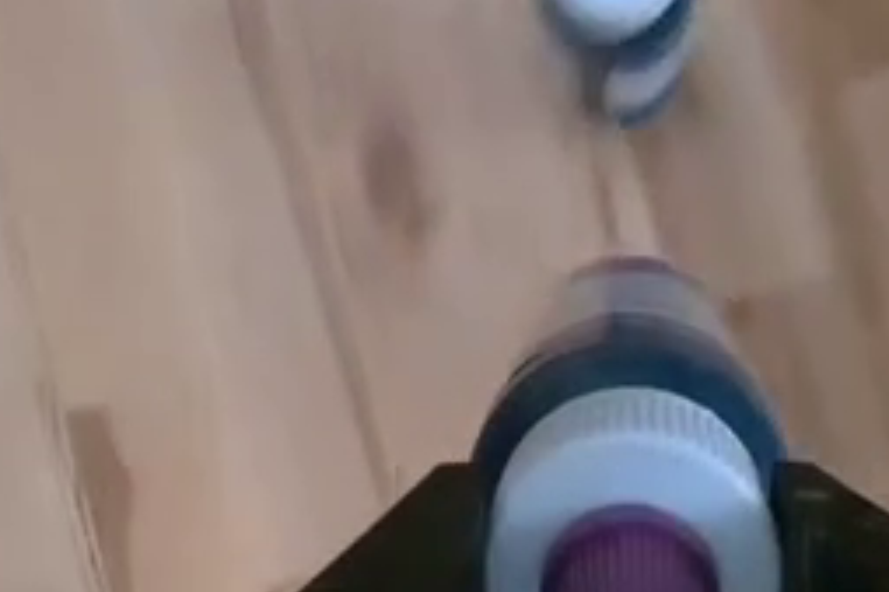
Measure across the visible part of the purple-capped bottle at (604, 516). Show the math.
Physical span ≈ 2.3 cm
Edge pixels: (491, 516), (768, 516)
Apparent span = 768 - 491 = 277 px
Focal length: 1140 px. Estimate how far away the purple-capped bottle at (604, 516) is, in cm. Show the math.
Depth = focal length · physical span / apparent span = 1140 · 2.3 / 277 = 9.5 cm
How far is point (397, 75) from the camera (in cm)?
31.9
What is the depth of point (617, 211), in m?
0.312
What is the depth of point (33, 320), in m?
0.326
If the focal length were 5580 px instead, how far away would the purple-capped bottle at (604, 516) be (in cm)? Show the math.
Depth = focal length · physical span / apparent span = 5580 · 2.3 / 277 = 46.3 cm
